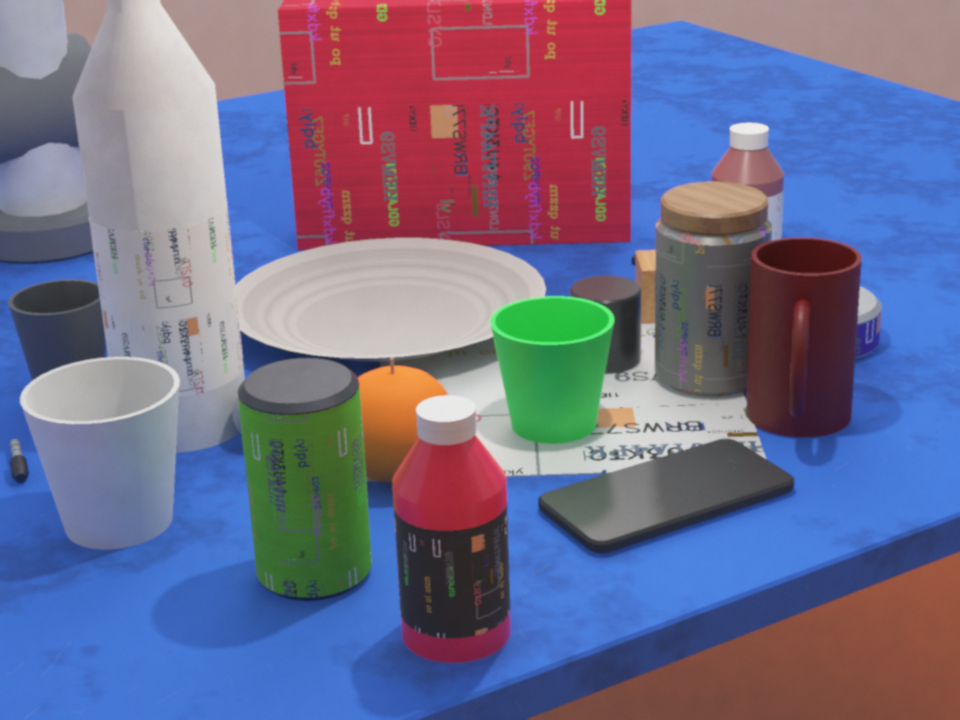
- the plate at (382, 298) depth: 1313 mm.
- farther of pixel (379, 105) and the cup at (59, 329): Pixel (379, 105).
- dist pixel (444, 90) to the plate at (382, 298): 192 mm.
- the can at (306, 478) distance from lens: 883 mm.
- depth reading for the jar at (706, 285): 1098 mm.
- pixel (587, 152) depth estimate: 1393 mm.
